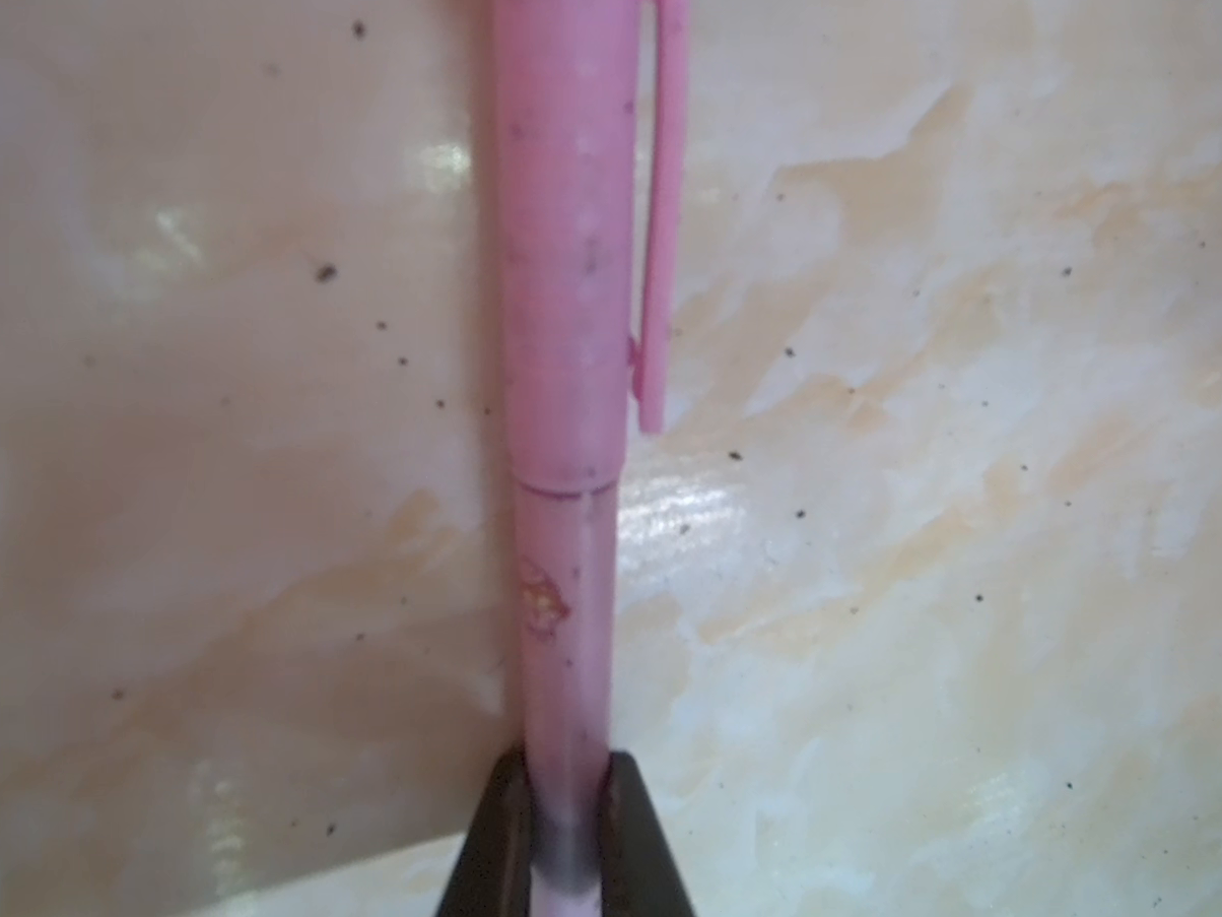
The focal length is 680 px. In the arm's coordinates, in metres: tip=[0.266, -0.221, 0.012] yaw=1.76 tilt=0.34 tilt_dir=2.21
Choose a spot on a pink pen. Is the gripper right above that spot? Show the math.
Pink pen: pixel (563, 621)
Going straight down, the gripper lands at: (557, 788)
Offset right in the picture ≈ -0.001 m
Offset up in the picture ≈ 0.029 m
Picture right, in the arm's axes = (cos(yaw), sin(yaw)) = (cos(1.76), sin(1.76)) = (-0.188, 0.982)
Picture up, in the arm's axes = (-sin(yaw), cos(yaw)) = (-0.982, -0.188)
Move = offset right · picture right + offset up · picture up = -0.001 · (-0.188, 0.982) + 0.029 · (-0.982, -0.188) = (-0.028, -0.006) m
Target = tip + move = (0.266, -0.221) + (-0.028, -0.006) = (0.238, -0.227) m
Length of the move = √((-0.028)² + (-0.006)²) = 0.029 m
Lined up (within 0.02 m)? 0.029 ≥ 0.02, so no
